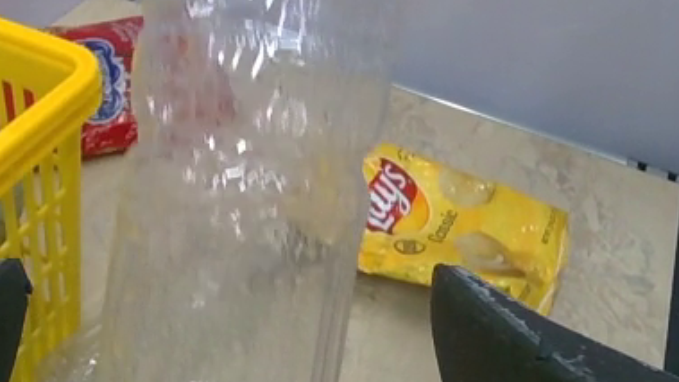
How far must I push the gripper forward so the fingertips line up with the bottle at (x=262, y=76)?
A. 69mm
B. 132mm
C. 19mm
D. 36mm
D
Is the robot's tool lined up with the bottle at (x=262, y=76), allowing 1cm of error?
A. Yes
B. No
B
